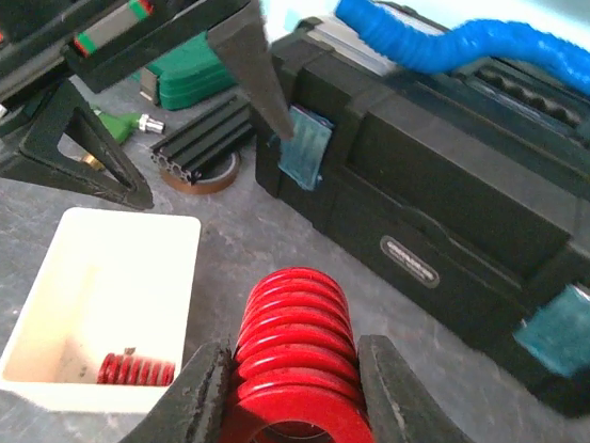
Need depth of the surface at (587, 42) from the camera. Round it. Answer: 39 cm.
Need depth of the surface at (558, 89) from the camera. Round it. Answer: 37 cm.
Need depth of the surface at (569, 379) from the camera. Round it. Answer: 33 cm.
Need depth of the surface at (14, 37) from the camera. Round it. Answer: 13 cm.
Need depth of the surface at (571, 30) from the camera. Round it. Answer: 39 cm.
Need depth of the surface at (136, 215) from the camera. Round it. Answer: 34 cm.
